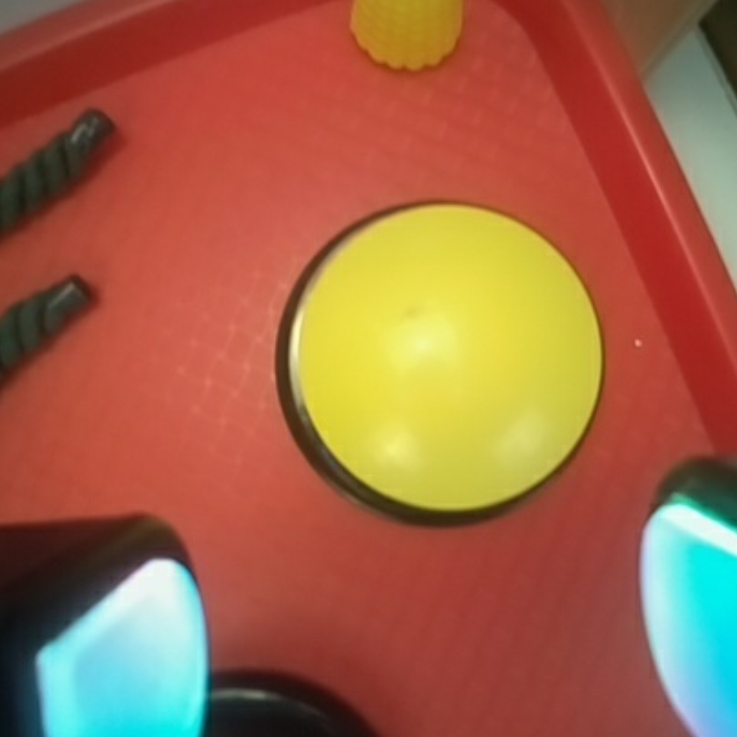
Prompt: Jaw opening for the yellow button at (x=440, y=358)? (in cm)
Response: The yellow button at (x=440, y=358): about 7 cm.

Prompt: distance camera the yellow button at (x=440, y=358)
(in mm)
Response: 132 mm.

